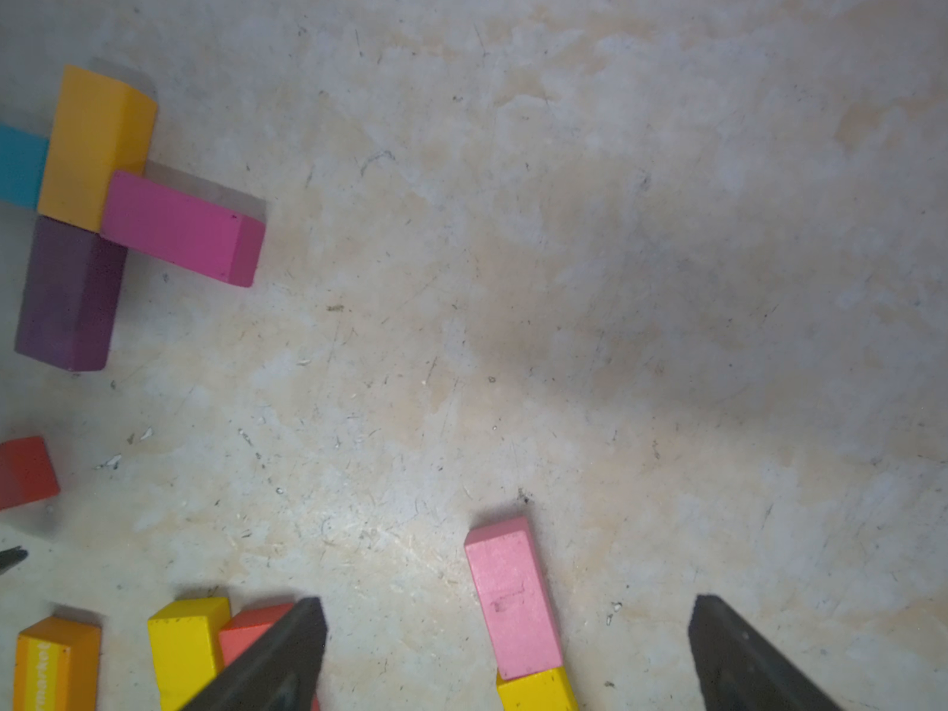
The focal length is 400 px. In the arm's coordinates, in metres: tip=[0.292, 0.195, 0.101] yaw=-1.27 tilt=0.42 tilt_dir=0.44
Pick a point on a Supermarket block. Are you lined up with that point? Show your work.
Supermarket block: pixel (105, 116)
Going straight down, the gripper lands at: (526, 480)
Gap right in the picture ~ -0.170 m
Gap up in the picture ~ 0.143 m
Picture right, in the arm's axes = (cos(yaw), sin(yaw)) = (cos(-1.27), sin(-1.27)) = (0.296, -0.955)
Picture up, in the arm's axes = (-sin(yaw), cos(yaw)) = (0.955, 0.296)
Move = gap right * picture right + gap up * picture up = -0.170 * (0.296, -0.955) + 0.143 * (0.955, 0.296) = (0.086, 0.205) m
New position = tip + move = (0.292, 0.195) + (0.086, 0.205) = (0.378, 0.400) m
Distance to move = sqrt(0.086**2 + 0.205**2) = 0.222 m
Lined up (within 0.02 m)? 0.222 >= 0.02, so no
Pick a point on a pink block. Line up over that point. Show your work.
Pink block: pixel (156, 219)
Going straight down, the gripper lands at: (526, 480)
Gap right in the picture ~ -0.153 m
Gap up in the picture ~ 0.105 m
Picture right, in the arm's axes = (cos(yaw), sin(yaw)) = (cos(-1.27), sin(-1.27)) = (0.296, -0.955)
Picture up, in the arm's axes = (-sin(yaw), cos(yaw)) = (0.955, 0.296)
Move = gap right * picture right + gap up * picture up = -0.153 * (0.296, -0.955) + 0.105 * (0.955, 0.296) = (0.055, 0.177) m
New position = tip + move = (0.292, 0.195) + (0.055, 0.177) = (0.347, 0.372) m
Distance to move = sqrt(0.055**2 + 0.177**2) = 0.185 m
Already lined up (within 0.02 m)? 0.185 >= 0.02, so no
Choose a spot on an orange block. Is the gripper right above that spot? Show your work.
Orange block: pixel (57, 645)
Going straight down, the gripper lands at: (526, 480)
Gap right in the picture ~ -0.218 m
Gap up in the picture ~ -0.074 m
Picture right, in the arm's axes = (cos(yaw), sin(yaw)) = (cos(-1.27), sin(-1.27)) = (0.296, -0.955)
Picture up, in the arm's axes = (-sin(yaw), cos(yaw)) = (0.955, 0.296)
Move = gap right * picture right + gap up * picture up = -0.218 * (0.296, -0.955) + (-0.074) * (0.955, 0.296) = (-0.135, 0.186) m
New position = tip + move = (0.292, 0.195) + (-0.135, 0.186) = (0.157, 0.381) m
Distance to move = sqrt((-0.135)**2 + 0.186**2) = 0.230 m
Lined up (within 0.02 m)? 0.230 >= 0.02, so no
